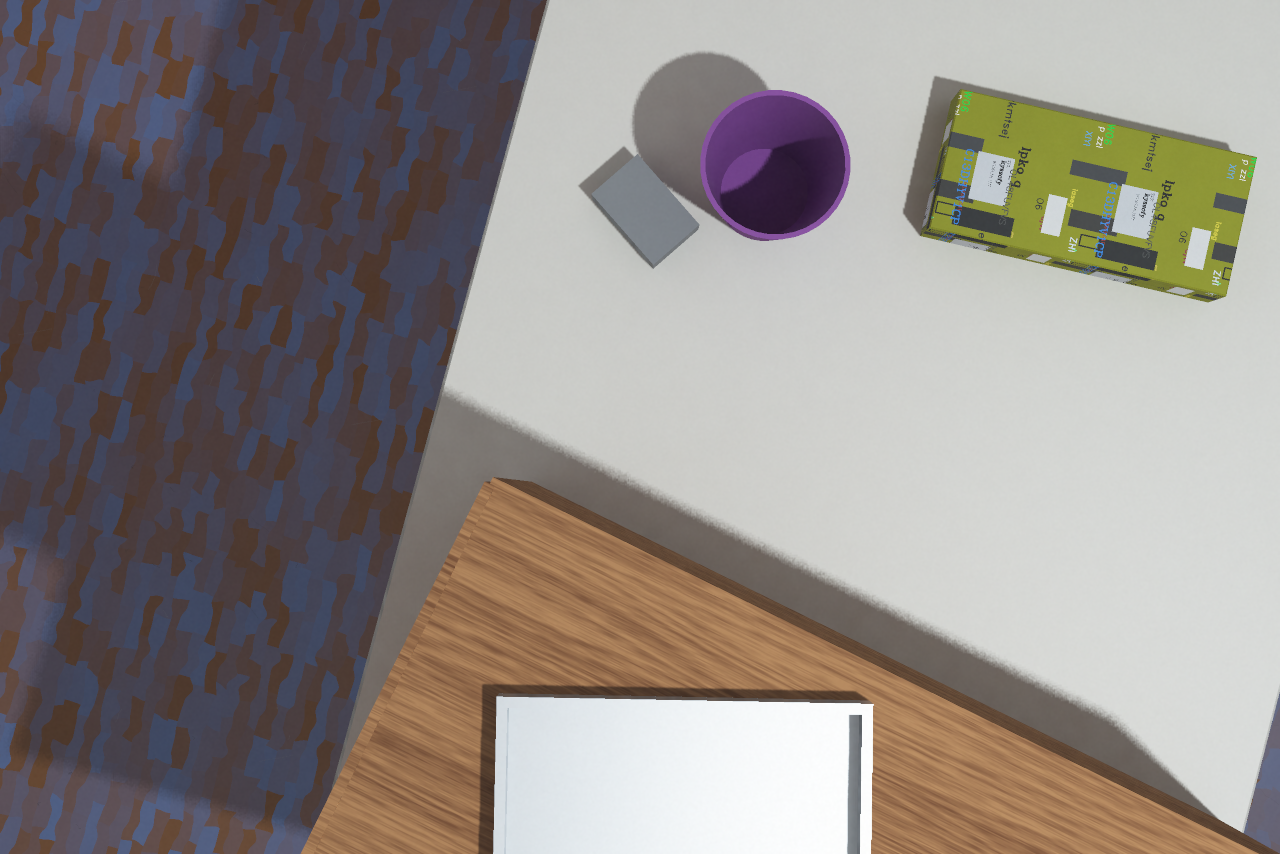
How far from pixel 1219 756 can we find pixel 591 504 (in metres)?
0.419

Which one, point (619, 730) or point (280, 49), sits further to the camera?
point (280, 49)

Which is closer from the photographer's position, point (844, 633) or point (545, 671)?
point (545, 671)

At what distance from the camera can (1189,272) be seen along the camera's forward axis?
114.6cm

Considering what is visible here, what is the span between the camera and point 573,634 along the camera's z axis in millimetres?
869

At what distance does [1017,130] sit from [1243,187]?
5.55 inches

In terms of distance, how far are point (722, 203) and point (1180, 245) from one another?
0.917 feet

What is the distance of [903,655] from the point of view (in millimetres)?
1176

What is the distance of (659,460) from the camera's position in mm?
1181

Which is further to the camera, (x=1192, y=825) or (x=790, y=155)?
(x=790, y=155)

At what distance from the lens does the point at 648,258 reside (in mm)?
1163

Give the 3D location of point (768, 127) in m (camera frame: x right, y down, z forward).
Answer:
(0.077, -0.181, 1.143)

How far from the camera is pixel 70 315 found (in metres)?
2.009

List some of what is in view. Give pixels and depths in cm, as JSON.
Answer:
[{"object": "box", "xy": [1088, 196], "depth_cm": 114.8}]

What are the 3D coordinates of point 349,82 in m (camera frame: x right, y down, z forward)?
(-0.309, -0.367, 2.018)

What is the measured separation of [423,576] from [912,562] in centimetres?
30.4

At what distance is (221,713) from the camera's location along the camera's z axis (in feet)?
6.542

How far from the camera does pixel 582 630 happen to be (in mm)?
869
